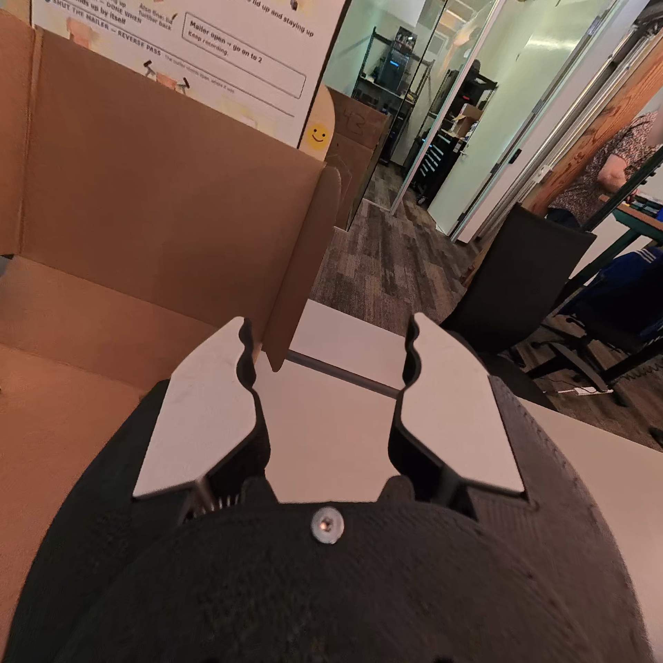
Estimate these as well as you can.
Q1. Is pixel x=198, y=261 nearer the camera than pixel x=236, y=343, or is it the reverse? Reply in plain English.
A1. Measured from the camera, the closer of pixel x=198, y=261 and pixel x=236, y=343 is pixel x=236, y=343.

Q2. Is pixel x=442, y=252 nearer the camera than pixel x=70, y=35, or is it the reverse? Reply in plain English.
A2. Measured from the camera, the closer of pixel x=442, y=252 and pixel x=70, y=35 is pixel x=70, y=35.

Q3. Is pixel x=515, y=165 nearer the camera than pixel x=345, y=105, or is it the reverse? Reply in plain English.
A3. Measured from the camera, the closer of pixel x=515, y=165 and pixel x=345, y=105 is pixel x=345, y=105.

